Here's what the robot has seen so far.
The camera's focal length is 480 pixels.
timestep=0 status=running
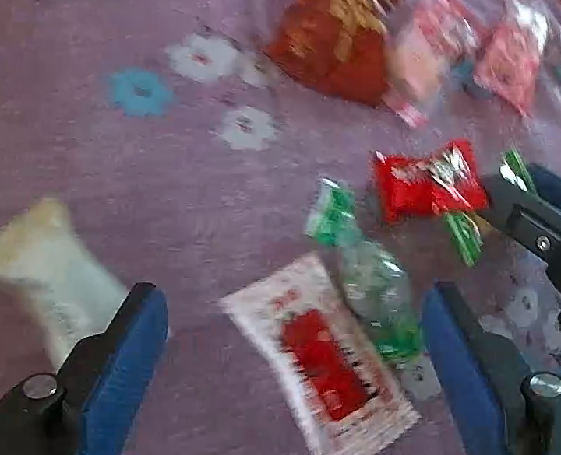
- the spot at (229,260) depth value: 16.6cm
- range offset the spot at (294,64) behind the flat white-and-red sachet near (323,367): 2.9cm
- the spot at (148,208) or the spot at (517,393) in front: The spot at (517,393)
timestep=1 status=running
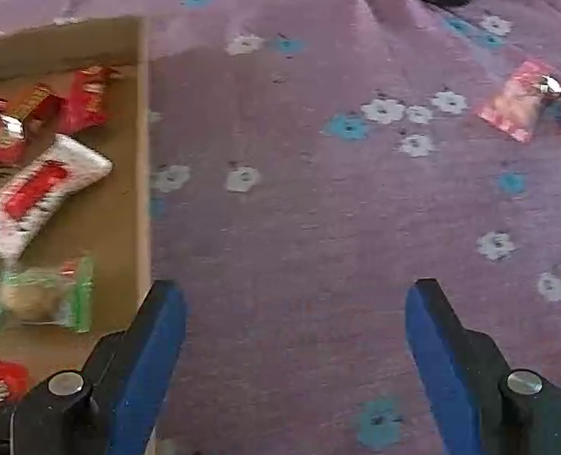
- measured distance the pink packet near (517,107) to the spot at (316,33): 15.9cm
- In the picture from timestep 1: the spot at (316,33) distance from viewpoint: 34.1cm
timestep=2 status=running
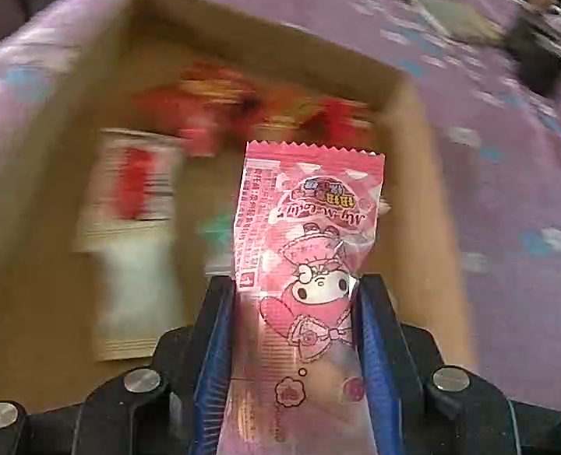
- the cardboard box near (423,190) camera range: 26.7cm
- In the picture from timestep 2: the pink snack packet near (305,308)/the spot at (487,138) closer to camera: The pink snack packet near (305,308)
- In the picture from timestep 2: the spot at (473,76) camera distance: 44.6cm
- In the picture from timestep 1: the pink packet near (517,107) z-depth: 28.4cm
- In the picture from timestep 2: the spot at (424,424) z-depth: 7.5cm
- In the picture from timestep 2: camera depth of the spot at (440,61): 44.1cm
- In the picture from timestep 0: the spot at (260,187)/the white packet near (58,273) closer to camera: The white packet near (58,273)
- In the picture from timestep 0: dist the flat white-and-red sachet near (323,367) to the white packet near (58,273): 9.4cm
